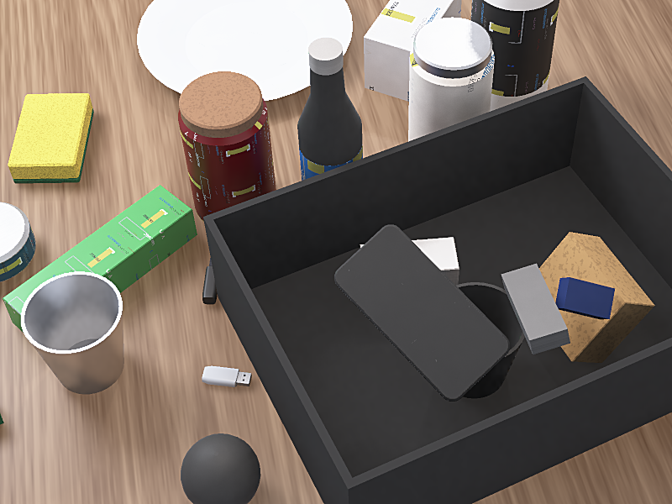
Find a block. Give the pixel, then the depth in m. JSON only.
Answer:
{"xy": [585, 298], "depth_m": 1.003}

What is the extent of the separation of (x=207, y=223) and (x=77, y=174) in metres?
0.255

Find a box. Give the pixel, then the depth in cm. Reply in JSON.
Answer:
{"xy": [397, 42], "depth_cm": 126.7}

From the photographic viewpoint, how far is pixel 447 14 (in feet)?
4.284

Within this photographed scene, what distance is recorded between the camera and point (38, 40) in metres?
1.404

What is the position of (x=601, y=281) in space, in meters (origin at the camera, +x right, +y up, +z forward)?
(0.232, -0.026, 1.043)

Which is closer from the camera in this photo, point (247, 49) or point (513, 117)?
point (513, 117)

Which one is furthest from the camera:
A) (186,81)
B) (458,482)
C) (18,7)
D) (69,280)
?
(18,7)

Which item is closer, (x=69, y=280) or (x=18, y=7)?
(x=69, y=280)

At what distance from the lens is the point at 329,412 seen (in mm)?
1064

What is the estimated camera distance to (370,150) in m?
1.271

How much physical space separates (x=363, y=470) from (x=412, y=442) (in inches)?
2.01

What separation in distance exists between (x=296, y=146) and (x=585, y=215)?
1.033 feet

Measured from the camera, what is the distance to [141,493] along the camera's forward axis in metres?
1.023

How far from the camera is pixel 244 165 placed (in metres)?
1.130

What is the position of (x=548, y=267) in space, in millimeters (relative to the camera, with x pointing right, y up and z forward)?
(194, -14, 1088)

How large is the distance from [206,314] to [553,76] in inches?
19.23

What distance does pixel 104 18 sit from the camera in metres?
1.426

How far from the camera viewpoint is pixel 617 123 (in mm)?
1120
